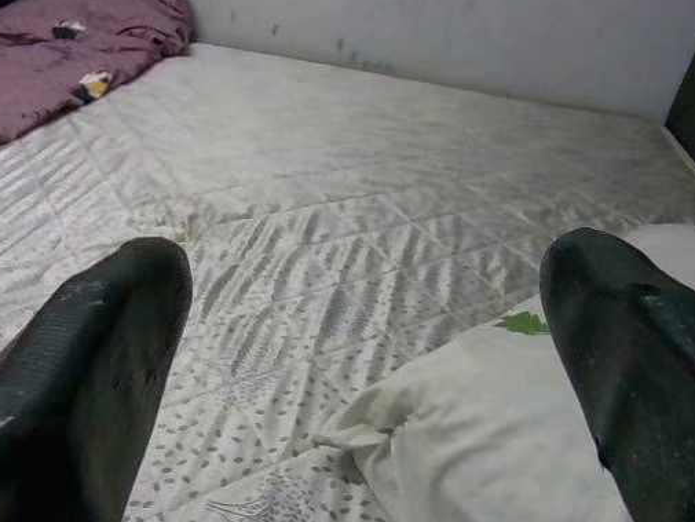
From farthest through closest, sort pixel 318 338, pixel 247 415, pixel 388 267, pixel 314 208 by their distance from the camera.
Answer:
pixel 314 208
pixel 388 267
pixel 318 338
pixel 247 415

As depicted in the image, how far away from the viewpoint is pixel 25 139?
0.955 metres

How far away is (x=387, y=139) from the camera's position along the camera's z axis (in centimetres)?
111.8

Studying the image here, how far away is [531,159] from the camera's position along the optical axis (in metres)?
1.124

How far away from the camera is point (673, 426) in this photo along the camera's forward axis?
0.220 ft

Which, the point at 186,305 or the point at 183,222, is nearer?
the point at 186,305

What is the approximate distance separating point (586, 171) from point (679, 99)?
0.402 metres

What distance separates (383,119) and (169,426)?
2.784 ft

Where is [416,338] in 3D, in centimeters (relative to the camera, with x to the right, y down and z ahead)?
(8.1, 9.1, 67.4)

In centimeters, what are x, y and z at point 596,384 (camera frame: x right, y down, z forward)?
(3.7, 1.8, 8.5)

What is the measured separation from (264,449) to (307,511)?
0.072 metres

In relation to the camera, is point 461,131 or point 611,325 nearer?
point 611,325

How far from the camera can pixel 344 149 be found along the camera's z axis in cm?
105.4

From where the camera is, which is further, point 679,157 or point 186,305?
point 679,157

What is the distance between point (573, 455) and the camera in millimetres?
387

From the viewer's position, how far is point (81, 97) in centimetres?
110.8

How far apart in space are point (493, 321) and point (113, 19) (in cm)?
126.2

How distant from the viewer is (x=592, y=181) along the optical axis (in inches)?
42.22

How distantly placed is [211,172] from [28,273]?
0.340 m

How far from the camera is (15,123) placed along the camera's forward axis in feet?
3.157

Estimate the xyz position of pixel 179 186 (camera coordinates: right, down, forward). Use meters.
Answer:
(-0.269, -0.119, 0.884)

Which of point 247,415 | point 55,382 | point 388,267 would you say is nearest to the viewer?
point 55,382

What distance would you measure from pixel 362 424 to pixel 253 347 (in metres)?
0.185
